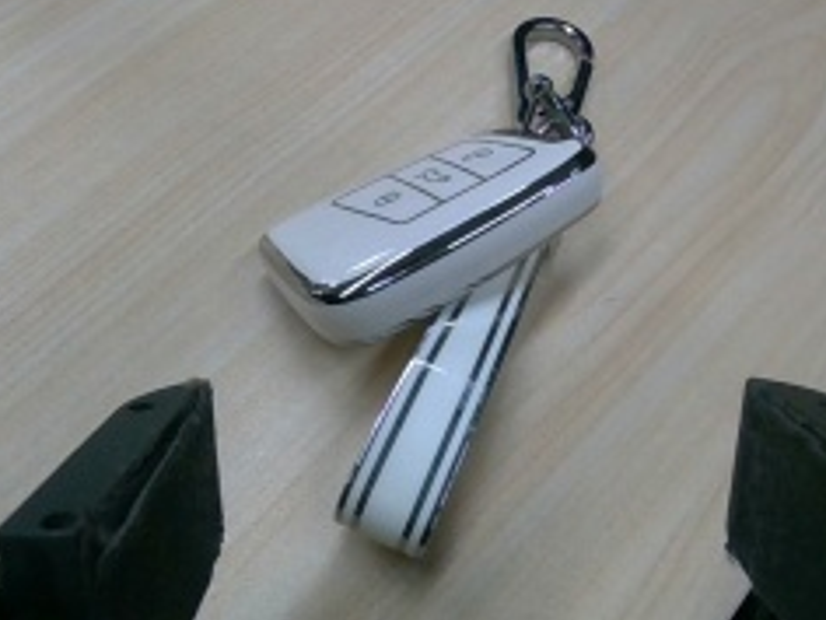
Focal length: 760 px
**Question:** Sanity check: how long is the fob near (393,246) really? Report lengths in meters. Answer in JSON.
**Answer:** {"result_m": 0.065}

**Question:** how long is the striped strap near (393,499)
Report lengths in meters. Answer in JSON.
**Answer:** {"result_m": 0.053}

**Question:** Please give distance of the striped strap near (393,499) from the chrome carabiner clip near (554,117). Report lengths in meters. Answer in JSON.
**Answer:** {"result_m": 0.100}

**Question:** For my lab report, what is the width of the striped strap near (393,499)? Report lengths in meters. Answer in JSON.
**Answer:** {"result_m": 0.016}

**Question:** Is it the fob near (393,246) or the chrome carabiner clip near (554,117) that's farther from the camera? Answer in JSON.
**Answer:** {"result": "chrome carabiner clip"}

